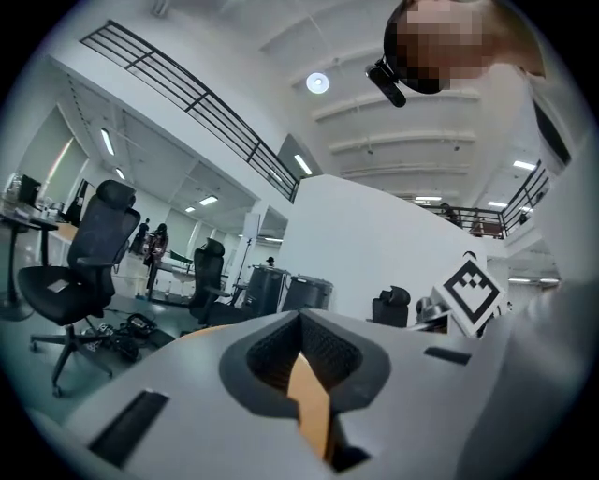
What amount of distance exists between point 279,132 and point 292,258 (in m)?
3.52

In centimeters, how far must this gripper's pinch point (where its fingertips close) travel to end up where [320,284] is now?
189.5

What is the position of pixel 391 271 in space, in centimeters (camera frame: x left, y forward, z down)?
(-155.1, 209.6, 53.4)

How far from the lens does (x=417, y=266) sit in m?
1.89

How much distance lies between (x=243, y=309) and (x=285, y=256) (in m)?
1.53

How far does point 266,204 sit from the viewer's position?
122.78 inches

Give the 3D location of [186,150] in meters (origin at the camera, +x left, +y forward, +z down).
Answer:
(1.848, 1.719, -1.467)

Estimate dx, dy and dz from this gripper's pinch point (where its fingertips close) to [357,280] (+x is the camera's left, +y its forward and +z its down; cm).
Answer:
(-102.5, 221.7, 67.1)

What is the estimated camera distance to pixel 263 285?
2275mm

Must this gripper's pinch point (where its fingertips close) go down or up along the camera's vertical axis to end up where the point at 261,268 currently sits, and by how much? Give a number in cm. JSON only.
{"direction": "down", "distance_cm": 45.8}

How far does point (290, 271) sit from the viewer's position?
3.13m

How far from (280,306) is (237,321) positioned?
1.24 meters

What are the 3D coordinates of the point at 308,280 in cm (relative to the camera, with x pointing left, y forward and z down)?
(-12.6, 191.2, 57.2)

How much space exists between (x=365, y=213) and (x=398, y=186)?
5.47 meters

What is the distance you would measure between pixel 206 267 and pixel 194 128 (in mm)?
2215

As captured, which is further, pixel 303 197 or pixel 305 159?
pixel 305 159

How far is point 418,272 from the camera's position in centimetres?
185.6

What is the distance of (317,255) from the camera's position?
2.92 meters

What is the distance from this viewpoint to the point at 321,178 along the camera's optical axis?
3.68 meters

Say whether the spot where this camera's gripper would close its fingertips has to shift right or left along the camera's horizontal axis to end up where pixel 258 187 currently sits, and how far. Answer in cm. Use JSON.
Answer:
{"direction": "left", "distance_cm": 88.3}

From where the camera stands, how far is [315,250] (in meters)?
2.99

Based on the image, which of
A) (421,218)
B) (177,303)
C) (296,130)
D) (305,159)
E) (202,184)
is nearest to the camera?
(177,303)

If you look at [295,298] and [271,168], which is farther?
[271,168]

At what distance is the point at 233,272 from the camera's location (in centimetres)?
259.6

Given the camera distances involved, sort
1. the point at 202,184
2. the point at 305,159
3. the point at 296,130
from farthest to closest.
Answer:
1. the point at 305,159
2. the point at 296,130
3. the point at 202,184

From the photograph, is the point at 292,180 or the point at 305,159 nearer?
the point at 292,180

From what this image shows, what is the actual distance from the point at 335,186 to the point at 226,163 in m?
2.50
